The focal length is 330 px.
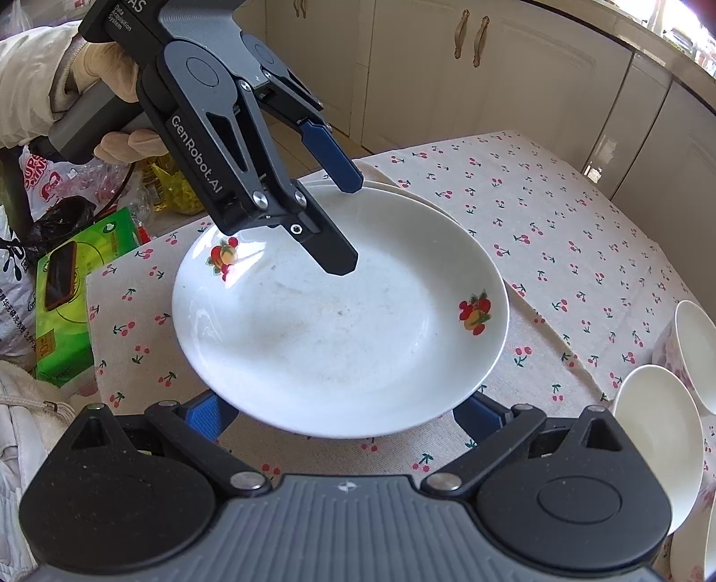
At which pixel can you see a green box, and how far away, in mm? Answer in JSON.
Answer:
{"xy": [69, 307], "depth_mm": 449}

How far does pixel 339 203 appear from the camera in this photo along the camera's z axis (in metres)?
0.21

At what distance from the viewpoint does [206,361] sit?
0.12 metres

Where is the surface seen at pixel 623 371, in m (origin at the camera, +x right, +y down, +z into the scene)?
(0.229, 0.053, 0.201)

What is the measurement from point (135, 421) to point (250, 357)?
2.82 inches

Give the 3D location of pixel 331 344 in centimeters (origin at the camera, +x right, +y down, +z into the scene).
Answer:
(-0.8, 1.8, 16.7)

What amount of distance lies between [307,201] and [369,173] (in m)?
0.20

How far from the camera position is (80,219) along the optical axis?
65.9 centimetres

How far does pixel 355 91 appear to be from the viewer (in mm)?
1006

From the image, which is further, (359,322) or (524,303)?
(524,303)

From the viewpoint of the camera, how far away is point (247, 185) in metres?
0.10

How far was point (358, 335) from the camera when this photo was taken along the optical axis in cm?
17.2

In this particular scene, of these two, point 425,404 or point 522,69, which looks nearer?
point 425,404

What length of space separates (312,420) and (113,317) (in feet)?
0.62

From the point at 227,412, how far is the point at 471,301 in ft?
0.42

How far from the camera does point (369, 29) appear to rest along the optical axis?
2.546 ft

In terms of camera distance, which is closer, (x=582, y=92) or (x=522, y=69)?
(x=582, y=92)

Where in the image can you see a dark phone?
(59, 276)

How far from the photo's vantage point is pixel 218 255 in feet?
0.54
